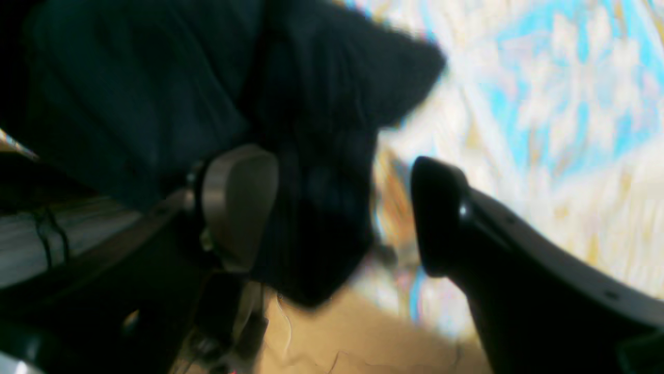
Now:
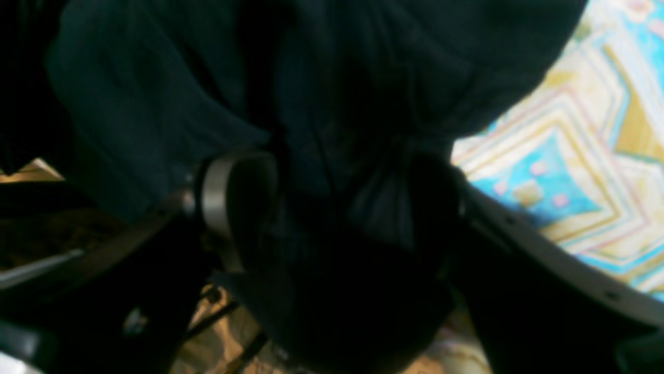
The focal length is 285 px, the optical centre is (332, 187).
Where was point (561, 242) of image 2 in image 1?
hidden
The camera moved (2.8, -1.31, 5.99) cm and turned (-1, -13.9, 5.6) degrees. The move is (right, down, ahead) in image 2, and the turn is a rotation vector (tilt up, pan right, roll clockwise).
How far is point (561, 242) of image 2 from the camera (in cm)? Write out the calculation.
Match in image 1: hidden, so can't triangulate
Depth ≈ 9.7 cm
